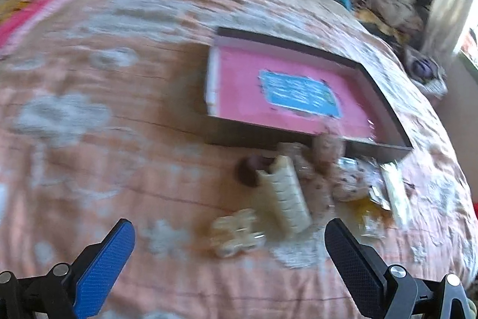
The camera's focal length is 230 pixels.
<question>Looking at the pale pearl hair clip near (238, 235), how wide is it? In inches, please. Answer in a sentence.</question>
<answer>The real-world width of the pale pearl hair clip near (238, 235) is close to 1.7 inches.</answer>
<question>Work out whether the pale pearl hair clip near (238, 235) or the dotted fabric bow near (351, 182) is the more distant one. Answer in a sentence.</question>
<answer>Seen from the camera, of the pale pearl hair clip near (238, 235) and the dotted fabric bow near (351, 182) the further one is the dotted fabric bow.</answer>
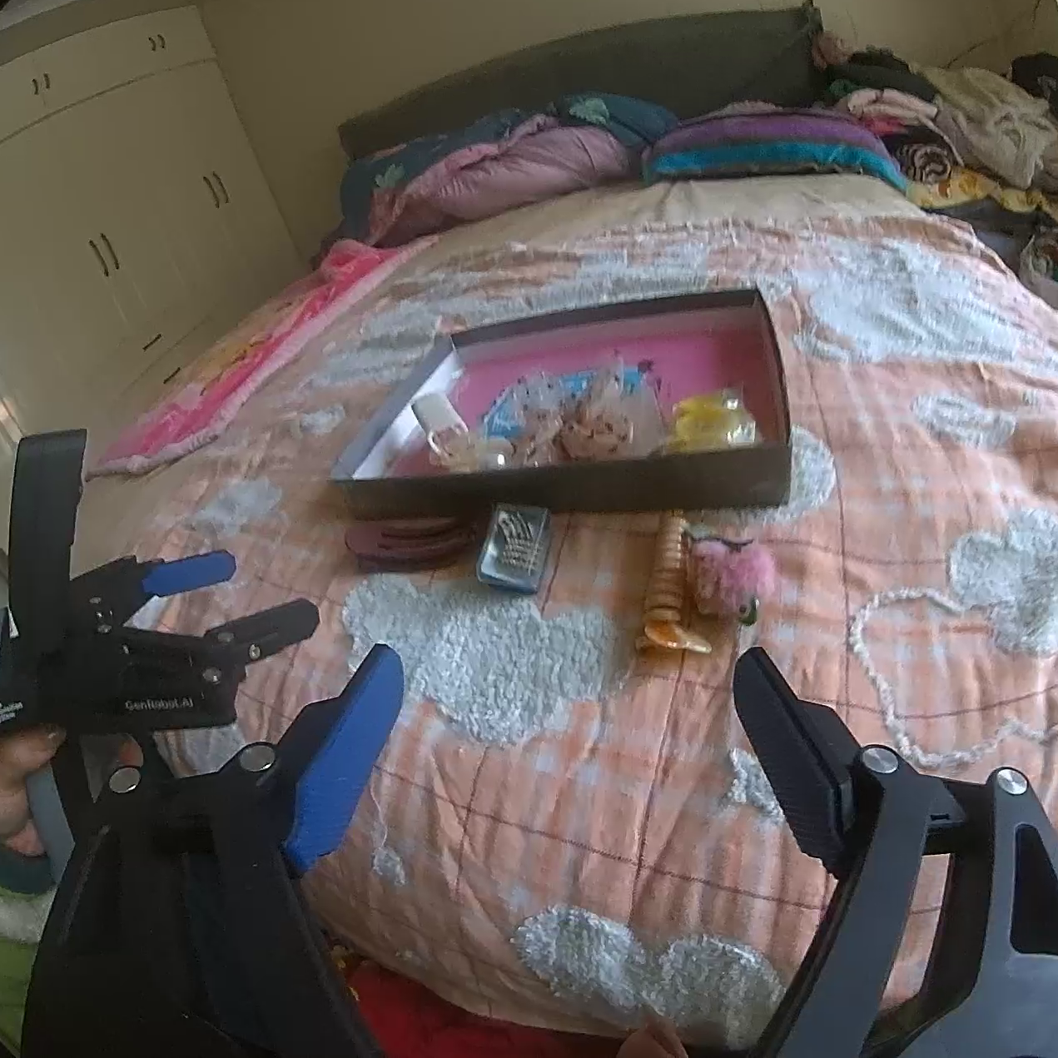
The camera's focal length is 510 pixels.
<question>Looking at the small silver box near (514, 546), how wide is it? In inches, please. Answer in a sentence.</question>
<answer>The real-world width of the small silver box near (514, 546) is close to 1.4 inches.</answer>
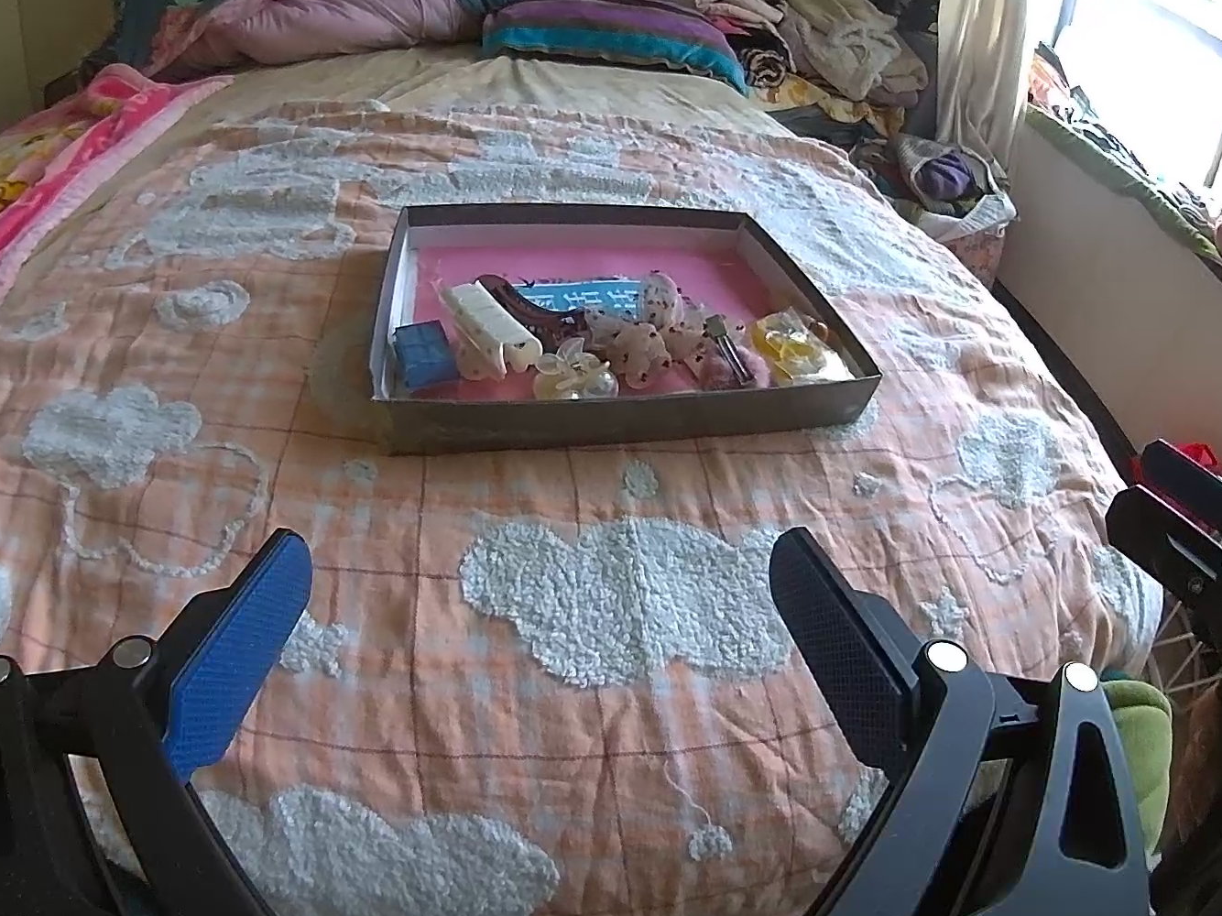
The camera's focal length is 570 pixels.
<question>Looking at the small blue case near (421, 349), how wide is it? In inches, please. Answer in a sentence.</question>
<answer>The real-world width of the small blue case near (421, 349) is close to 1.2 inches.</answer>
